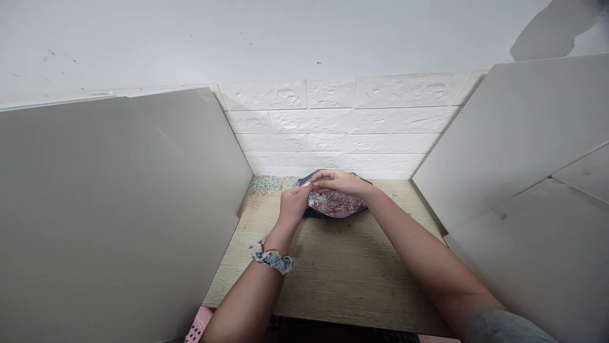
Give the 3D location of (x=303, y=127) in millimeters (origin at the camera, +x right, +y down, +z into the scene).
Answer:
(3, -152, 390)

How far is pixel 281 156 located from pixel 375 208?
323 millimetres

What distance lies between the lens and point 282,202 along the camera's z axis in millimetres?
286

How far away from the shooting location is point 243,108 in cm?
36.5

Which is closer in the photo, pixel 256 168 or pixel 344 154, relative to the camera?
pixel 344 154

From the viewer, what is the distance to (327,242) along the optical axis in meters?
0.32

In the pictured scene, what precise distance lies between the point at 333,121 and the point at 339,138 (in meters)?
0.06

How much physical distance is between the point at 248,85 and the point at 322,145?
24.9 cm

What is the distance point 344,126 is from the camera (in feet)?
1.24

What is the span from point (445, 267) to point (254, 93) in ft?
1.72

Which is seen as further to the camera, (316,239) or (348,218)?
(348,218)

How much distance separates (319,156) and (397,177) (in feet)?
0.90

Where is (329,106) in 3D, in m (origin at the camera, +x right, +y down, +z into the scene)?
(0.060, -0.198, 0.343)

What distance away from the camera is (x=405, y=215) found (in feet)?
0.84

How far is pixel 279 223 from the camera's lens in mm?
261

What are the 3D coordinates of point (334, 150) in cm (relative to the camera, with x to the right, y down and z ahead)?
(9.0, -8.4, 43.5)

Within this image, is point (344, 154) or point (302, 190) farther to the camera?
point (344, 154)

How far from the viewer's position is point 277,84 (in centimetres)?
31.8

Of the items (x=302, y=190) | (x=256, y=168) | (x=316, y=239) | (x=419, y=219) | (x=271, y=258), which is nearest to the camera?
(x=271, y=258)

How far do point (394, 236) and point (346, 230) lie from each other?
0.11m

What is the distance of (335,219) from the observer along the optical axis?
367 mm

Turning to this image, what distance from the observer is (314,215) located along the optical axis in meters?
0.35

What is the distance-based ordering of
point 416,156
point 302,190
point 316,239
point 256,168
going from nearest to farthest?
point 302,190
point 316,239
point 416,156
point 256,168
